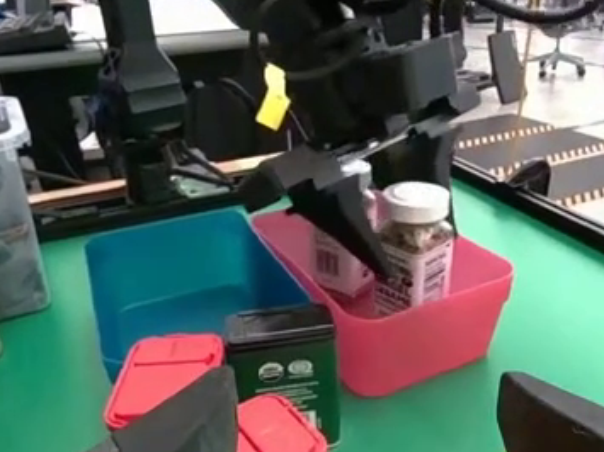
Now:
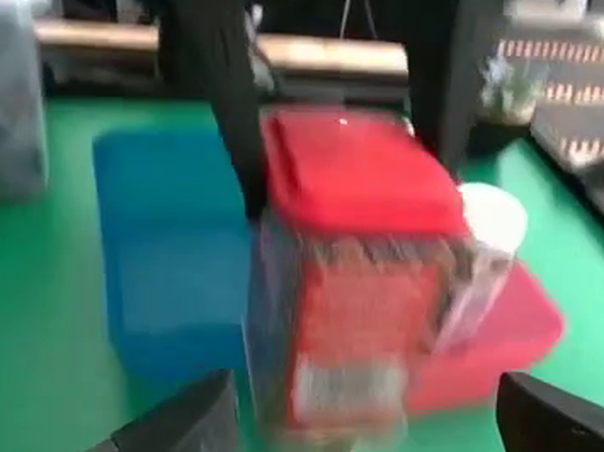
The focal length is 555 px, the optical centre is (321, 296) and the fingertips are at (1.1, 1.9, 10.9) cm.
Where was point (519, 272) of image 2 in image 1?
[463, 242]
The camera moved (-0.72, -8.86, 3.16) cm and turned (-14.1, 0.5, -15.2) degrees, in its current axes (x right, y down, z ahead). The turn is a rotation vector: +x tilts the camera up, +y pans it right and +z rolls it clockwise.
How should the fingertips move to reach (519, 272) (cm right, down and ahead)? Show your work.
Match in image 1: (463, 242)
Lens distortion: small
With the camera's turn undone = (463, 242) rotated by (14.1, -0.5, 15.2) degrees = (493, 141)
Disparity in y = 141 - 272 = -131 px
Pixels from centre = 141 - 296 = -155 px
Depth = (focal length * move down - pixels from centre * move ahead) / disparity = (555 * (-8.86) - (-155) * 3.16) / (-131) = (-4917.3 - (-489.8)) / (-131) = -4427.5 / (-131) = 33.8 cm
Right of the camera = (x - centre x) * depth / focal length = (519 - 321) * 33.8 / 555 = 12.1 cm
Down from the camera = (y - centre y) * depth / focal length = (272 - 296) * 33.8 / 555 = -1.5 cm
Offset = (right, down, depth) - fingertips = (12.1, -1.5, 33.8) - (1.1, 1.9, 10.9) = (11.0, -3.4, 22.9) cm
Between the fingers? no
